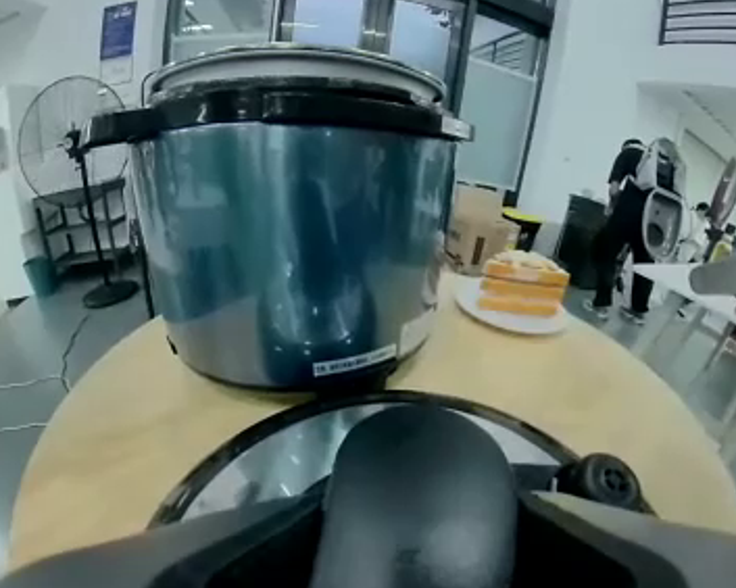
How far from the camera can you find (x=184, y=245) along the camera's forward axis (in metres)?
0.178

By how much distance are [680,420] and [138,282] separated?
289.6 cm

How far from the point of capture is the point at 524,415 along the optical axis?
21.4 centimetres

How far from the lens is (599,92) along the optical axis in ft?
8.545

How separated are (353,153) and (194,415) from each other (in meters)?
0.203

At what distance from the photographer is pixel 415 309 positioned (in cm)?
22.4

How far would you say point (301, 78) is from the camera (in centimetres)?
13.3

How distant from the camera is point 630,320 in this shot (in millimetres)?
2125

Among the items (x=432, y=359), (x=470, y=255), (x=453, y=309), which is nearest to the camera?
(x=432, y=359)

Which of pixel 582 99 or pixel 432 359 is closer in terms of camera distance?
pixel 432 359

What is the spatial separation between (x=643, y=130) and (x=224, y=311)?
475.0cm

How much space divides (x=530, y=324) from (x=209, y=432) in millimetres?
339

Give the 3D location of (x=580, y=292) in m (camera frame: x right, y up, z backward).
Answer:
(1.979, 0.063, -2.556)

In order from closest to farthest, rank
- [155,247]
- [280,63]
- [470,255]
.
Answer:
[280,63] → [155,247] → [470,255]

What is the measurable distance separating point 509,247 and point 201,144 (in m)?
2.817

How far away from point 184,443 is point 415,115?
0.242m

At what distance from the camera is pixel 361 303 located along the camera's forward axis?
0.636 feet

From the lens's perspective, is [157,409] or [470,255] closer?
[157,409]

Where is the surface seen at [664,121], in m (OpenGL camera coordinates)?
(3.607, 2.400, -2.792)

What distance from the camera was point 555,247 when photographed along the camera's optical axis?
2.899 m

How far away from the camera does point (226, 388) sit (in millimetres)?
235

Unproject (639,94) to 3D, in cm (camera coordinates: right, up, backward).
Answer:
(300.2, 250.0, -262.9)
